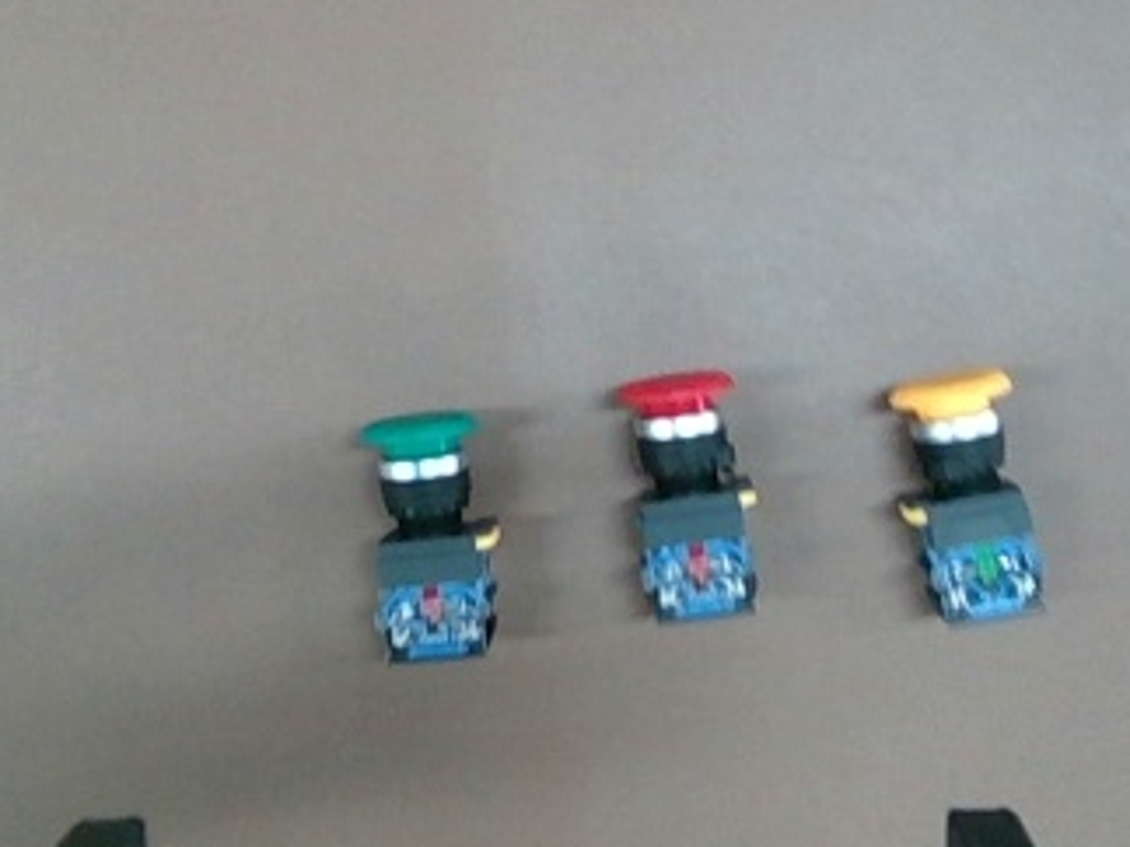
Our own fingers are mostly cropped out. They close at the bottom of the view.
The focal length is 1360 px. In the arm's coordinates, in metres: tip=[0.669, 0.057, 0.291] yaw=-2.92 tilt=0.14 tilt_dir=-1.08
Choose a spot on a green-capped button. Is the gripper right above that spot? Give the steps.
Green-capped button: pixel (432, 533)
Where the gripper would land: (632, 537)
Error right in the picture: about -0.065 m
Error up in the picture: about 0.004 m
Picture right, in the arm's axes = (cos(yaw), sin(yaw)) = (cos(-2.92), sin(-2.92)) = (-0.976, -0.220)
Picture up, in the arm's axes = (-sin(yaw), cos(yaw)) = (0.220, -0.976)
Move = error right * picture right + error up * picture up = -0.065 * (-0.976, -0.220) + 0.004 * (0.220, -0.976) = (0.064, 0.010) m
Target = tip + move = (0.669, 0.057) + (0.064, 0.010) = (0.733, 0.067) m
Distance to move = sqrt(0.064^2 + 0.010^2) = 0.065 m
Lined up (within 0.02 m)? 0.065 >= 0.02, so no
